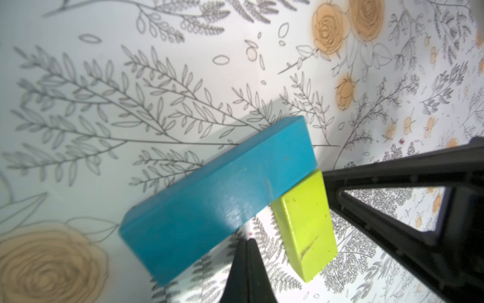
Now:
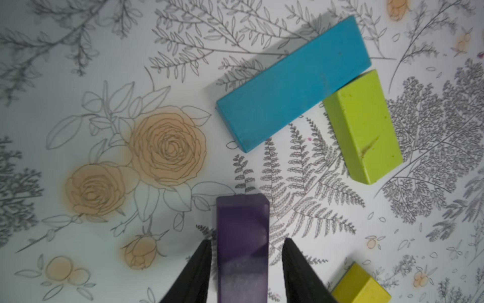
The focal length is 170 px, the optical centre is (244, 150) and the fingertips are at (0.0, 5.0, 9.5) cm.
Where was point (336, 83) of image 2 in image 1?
[282, 187]
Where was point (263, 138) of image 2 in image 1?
[189, 265]
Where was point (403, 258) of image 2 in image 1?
out of view
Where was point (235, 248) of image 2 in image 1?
out of view
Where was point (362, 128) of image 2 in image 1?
[303, 230]
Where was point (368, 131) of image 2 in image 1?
[308, 232]
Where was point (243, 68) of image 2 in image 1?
[172, 162]
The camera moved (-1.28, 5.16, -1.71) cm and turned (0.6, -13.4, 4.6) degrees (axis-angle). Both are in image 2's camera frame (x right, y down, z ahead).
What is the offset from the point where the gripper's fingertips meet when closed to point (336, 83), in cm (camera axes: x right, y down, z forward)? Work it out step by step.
Match in image 1: (282, 187)
Lens distortion: small
With the camera's turn undone = (282, 187) rotated by (-0.6, 13.4, -4.6) degrees = (330, 187)
Disparity in y = 187 - 83 = 104 px
Pixels from centre = 187 - 150 = 37 px
Depth = (focal length · move down - pixels from centre · move ahead) / disparity = (170 · 5.16 - 37 · (-1.71)) / 104 = (877.2 - (-63.27)) / 104 = 940.47 / 104 = 9.0 cm
Right of the camera ≈ 4.9 cm
Down from the camera ≈ -3.3 cm
Offset = (right, down, depth) - fingertips = (4.9, -3.3, 9.0) - (0.0, 5.0, 9.5) = (4.9, -8.3, -0.5) cm
Between the fingers? no
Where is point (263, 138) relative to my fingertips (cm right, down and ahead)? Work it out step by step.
Match in image 1: (189, 265)
Lens distortion: small
With the camera's turn undone = (189, 265) rotated by (-0.6, 13.4, -4.6) degrees = (239, 265)
Disparity in y = 265 - 138 = 127 px
Pixels from centre = 265 - 150 = 115 px
Depth = (focal length · move down - pixels from centre · move ahead) / disparity = (170 · 5.16 - 115 · (-1.71)) / 127 = (877.2 - (-196.65)) / 127 = 1073.85 / 127 = 8.5 cm
Right of the camera = (x - centre x) · depth / focal length = (263 - 244) · 8.5 / 170 = 0.9 cm
Down from the camera = (y - centre y) · depth / focal length = (138 - 150) · 8.5 / 170 = -0.6 cm
Offset = (right, down, depth) - fingertips = (0.9, -0.6, 8.5) - (0.0, 5.0, 9.5) = (0.9, -5.6, -1.0) cm
Between the fingers? no
